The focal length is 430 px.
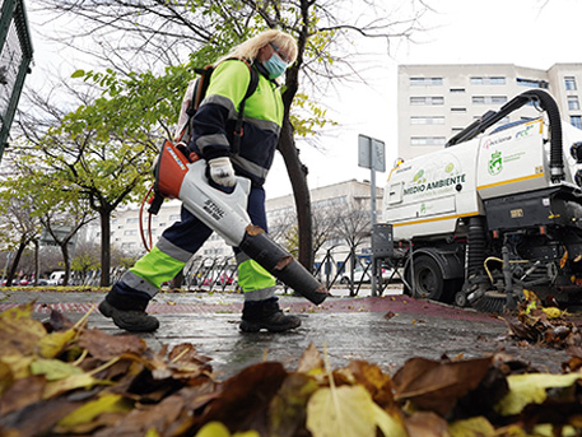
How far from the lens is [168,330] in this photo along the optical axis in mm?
3241

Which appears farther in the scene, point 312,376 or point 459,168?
point 459,168

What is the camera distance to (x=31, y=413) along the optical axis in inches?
35.5

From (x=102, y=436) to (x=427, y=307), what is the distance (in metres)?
6.34

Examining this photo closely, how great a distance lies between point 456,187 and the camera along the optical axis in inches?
286

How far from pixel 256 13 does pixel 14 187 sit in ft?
47.3

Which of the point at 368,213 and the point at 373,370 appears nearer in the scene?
the point at 373,370

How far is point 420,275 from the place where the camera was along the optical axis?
26.6 feet

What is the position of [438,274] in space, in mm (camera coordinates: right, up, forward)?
(2708, -1015, 7494)

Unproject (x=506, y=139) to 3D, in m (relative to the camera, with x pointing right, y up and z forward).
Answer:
(3.55, 1.30, 6.43)

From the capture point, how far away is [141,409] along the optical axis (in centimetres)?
100

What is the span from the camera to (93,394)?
3.39 ft

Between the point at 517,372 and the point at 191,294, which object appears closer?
the point at 517,372

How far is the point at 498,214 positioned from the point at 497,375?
613 centimetres

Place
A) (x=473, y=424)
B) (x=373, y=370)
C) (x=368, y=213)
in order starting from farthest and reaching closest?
(x=368, y=213)
(x=373, y=370)
(x=473, y=424)

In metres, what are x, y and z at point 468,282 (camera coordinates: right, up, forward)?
(2.84, -1.02, 6.51)

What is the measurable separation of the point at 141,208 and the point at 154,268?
3.13ft

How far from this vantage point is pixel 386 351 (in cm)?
230

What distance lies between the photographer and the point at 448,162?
7542 millimetres

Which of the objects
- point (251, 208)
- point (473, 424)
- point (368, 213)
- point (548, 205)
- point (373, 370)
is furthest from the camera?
point (368, 213)

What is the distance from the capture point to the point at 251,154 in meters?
3.31

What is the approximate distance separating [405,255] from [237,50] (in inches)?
248

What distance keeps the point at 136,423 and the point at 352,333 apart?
2399 mm
